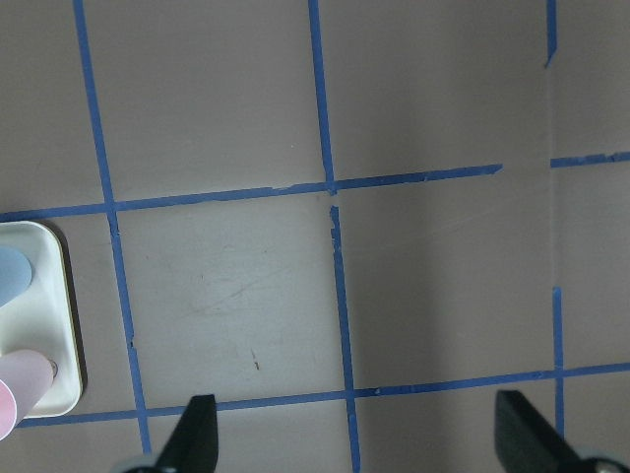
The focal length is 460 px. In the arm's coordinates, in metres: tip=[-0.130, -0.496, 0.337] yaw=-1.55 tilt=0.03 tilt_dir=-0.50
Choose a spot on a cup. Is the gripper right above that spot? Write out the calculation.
Cup: at (27, 373)
Where the gripper would land: (327, 262)
Error right in the picture ~ -0.313 m
Error up in the picture ~ -0.104 m
Picture right, in the arm's axes = (cos(yaw), sin(yaw)) = (cos(-1.55), sin(-1.55)) = (0.021, -1.000)
Picture up, in the arm's axes = (-sin(yaw), cos(yaw)) = (1.000, 0.021)
Move = error right * picture right + error up * picture up = -0.313 * (0.021, -1.000) + (-0.104) * (1.000, 0.021) = (-0.111, 0.311) m
Target = tip + move = (-0.130, -0.496) + (-0.111, 0.311) = (-0.241, -0.185) m
Length of the move = sqrt((-0.111)**2 + 0.311**2) = 0.330 m
Lined up (within 0.02 m)? 0.330 >= 0.02, so no
